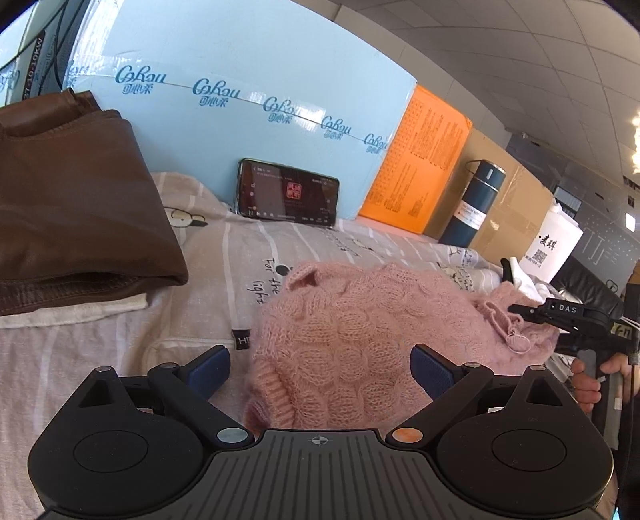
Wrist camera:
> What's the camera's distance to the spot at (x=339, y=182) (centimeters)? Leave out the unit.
42.0
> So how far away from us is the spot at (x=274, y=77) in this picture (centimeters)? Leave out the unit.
28.0
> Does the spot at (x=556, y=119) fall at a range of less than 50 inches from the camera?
no
